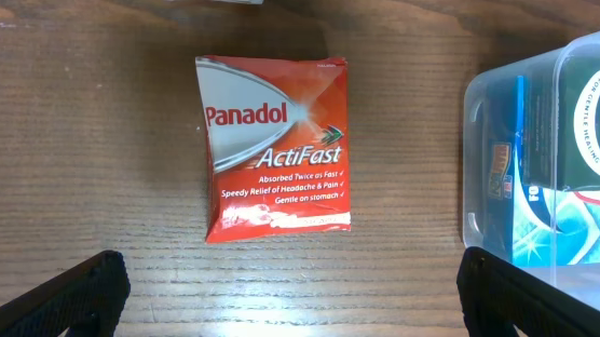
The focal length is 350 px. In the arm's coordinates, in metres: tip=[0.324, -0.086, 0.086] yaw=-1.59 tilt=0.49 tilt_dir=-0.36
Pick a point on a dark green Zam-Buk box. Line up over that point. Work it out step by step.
Dark green Zam-Buk box: at (582, 127)
Spot straight below the gripper: (258, 220)
Gap right in the image ≈ 0.142 m
Gap up in the image ≈ 0.042 m
Image right, in the arm's axes = (cos(yaw), sin(yaw)) = (cos(-1.59), sin(-1.59)) = (-0.019, -1.000)
Image up, in the arm's axes = (-sin(yaw), cos(yaw)) = (1.000, -0.019)
Move = gap right · image right + gap up · image up = 0.142 · (-0.019, -1.000) + 0.042 · (1.000, -0.019) = (0.039, -0.143) m
New position = tip + move = (0.324, -0.086) + (0.039, -0.143) = (0.363, -0.229) m
Length of the move = √(0.039² + (-0.143)²) = 0.148 m
Lined up before moving (within 0.02 m)? 0.148 ≥ 0.02, so no
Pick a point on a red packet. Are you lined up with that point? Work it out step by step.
Red packet: at (273, 99)
Spot straight below the gripper: (258, 220)
Gap right in the image ≈ 0.006 m
Gap up in the image ≈ 0.052 m
Image right, in the arm's axes = (cos(yaw), sin(yaw)) = (cos(-1.59), sin(-1.59)) = (-0.019, -1.000)
Image up, in the arm's axes = (-sin(yaw), cos(yaw)) = (1.000, -0.019)
Move = gap right · image right + gap up · image up = 0.006 · (-0.019, -1.000) + 0.052 · (1.000, -0.019) = (0.052, -0.007) m
New position = tip + move = (0.324, -0.086) + (0.052, -0.007) = (0.376, -0.093) m
Length of the move = √(0.052² + (-0.007)²) = 0.052 m
Lined up (within 0.02 m)? 0.052 ≥ 0.02, so no
